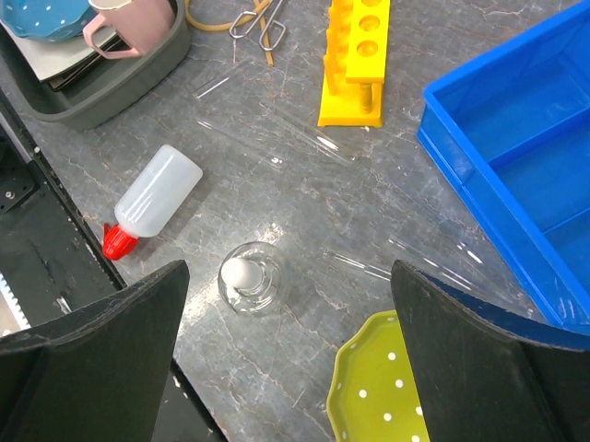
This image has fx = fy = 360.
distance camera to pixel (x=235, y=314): 0.41 m
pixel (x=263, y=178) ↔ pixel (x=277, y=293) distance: 0.14 m
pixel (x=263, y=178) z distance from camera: 0.45 m
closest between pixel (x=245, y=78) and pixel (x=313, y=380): pixel (x=313, y=380)
